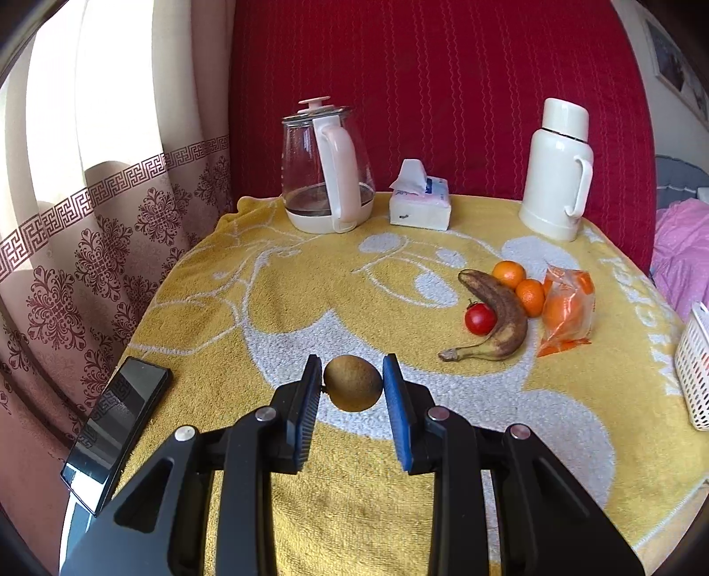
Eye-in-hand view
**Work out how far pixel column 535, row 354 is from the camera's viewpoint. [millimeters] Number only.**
206

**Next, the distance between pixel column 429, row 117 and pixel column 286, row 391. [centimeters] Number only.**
84.9

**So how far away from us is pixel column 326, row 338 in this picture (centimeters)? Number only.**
24.4

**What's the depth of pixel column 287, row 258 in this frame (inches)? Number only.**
13.6

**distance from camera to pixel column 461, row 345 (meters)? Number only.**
0.226

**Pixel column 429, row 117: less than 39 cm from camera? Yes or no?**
No

